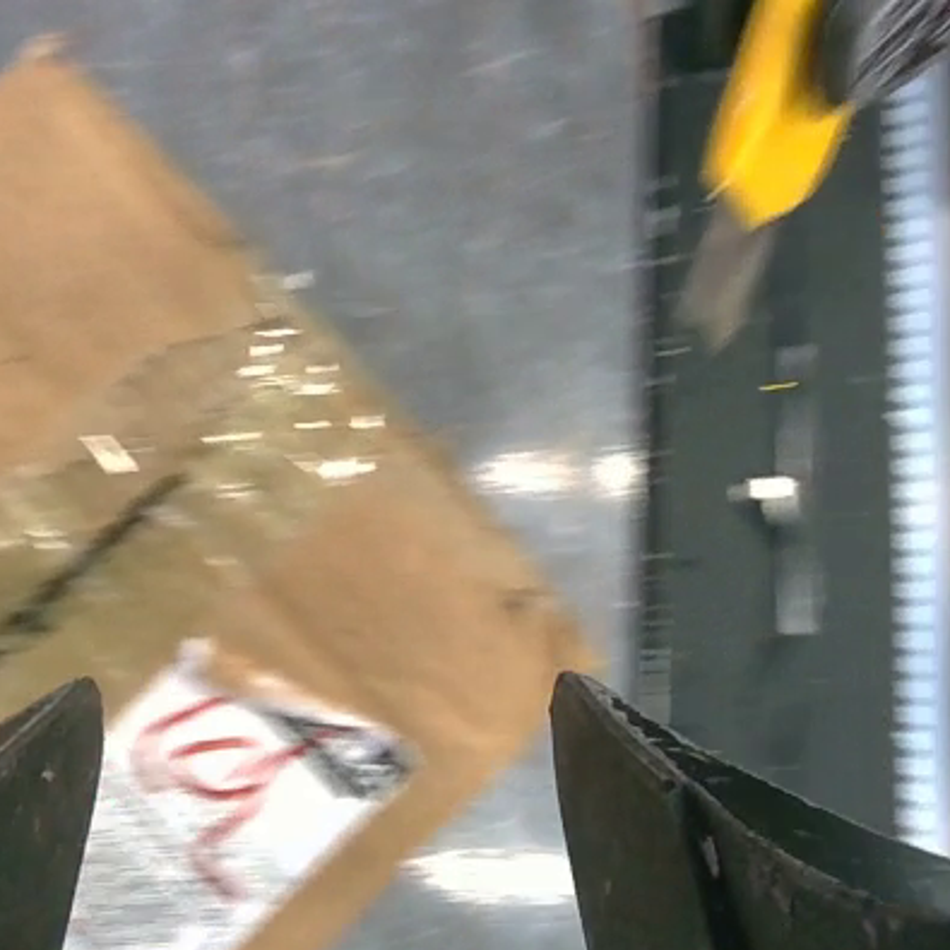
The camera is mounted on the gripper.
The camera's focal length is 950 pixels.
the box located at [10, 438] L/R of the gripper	Left
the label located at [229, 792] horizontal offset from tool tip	Left 21 millimetres
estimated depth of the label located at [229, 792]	198 millimetres
